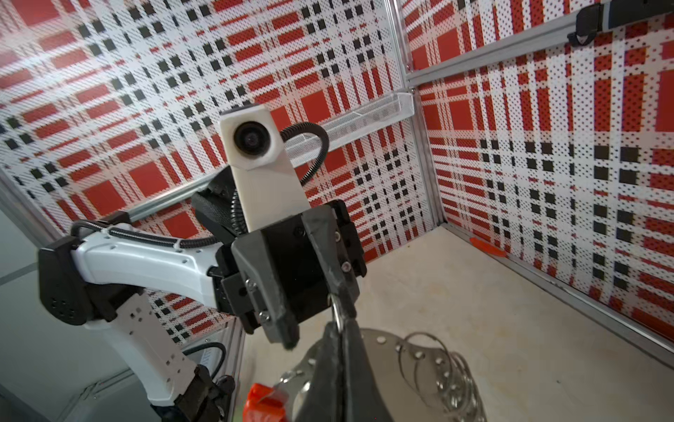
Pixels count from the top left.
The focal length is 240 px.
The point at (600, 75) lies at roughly 33 cm from the camera.
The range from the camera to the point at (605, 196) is 39 cm.
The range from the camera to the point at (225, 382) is 57 cm.
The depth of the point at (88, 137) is 57 cm.
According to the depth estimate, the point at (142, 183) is 62 cm from the camera.
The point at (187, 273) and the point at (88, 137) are 57 cm apart.
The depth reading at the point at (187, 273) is 28 cm.
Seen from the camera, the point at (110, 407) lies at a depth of 66 cm.
